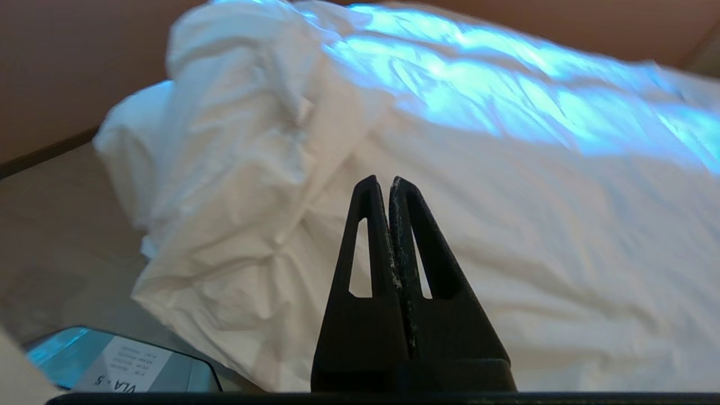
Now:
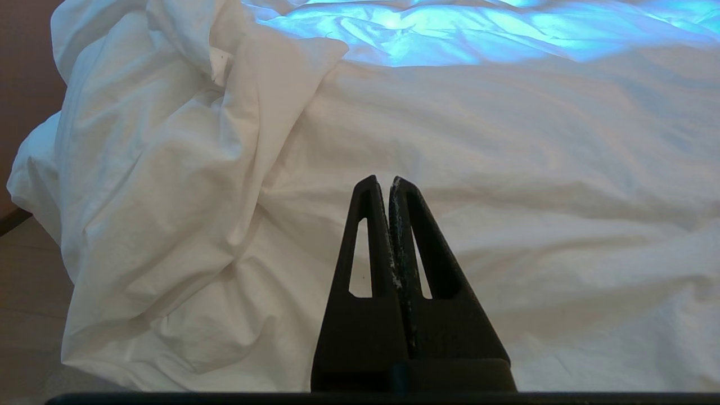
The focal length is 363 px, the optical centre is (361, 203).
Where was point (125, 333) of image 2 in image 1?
[176, 286]
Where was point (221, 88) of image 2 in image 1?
[299, 126]
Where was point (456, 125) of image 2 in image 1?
[465, 193]
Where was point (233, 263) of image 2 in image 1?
[271, 255]
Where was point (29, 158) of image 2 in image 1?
[121, 125]
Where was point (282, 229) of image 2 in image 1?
[314, 239]
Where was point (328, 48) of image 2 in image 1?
[381, 100]
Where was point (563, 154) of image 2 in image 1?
[538, 237]
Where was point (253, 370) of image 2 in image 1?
[264, 338]
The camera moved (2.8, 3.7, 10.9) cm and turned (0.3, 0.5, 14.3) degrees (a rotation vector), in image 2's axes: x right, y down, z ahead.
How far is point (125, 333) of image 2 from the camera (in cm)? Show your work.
In image 1: (176, 286)
Lens distortion: small
Without the rotation = (176, 286) rotated by (-0.3, -0.5, -14.3) degrees = (198, 332)
Shift in x = 198 - 125 = 73 px
Pixels from centre = 198 - 361 = -163 px
Depth = (focal length * move right - pixels from centre * move ahead) / shift = (363 * 2.8 - (-163) * 10.9) / 73 = (1016.4 - (-1776.7)) / 73 = 2793.1 / 73 = 38.3 cm
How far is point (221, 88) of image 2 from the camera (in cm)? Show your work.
In image 1: (299, 126)
Lens distortion: small
Without the rotation = (299, 126) rotated by (-0.3, -0.5, -14.3) degrees = (279, 146)
Shift in x = 279 - 221 = 58 px
Pixels from centre = 279 - 361 = -82 px
Depth = (focal length * move right - pixels from centre * move ahead) / shift = (363 * 2.8 - (-82) * 10.9) / 58 = (1016.4 - (-893.8)) / 58 = 1910.2 / 58 = 32.9 cm
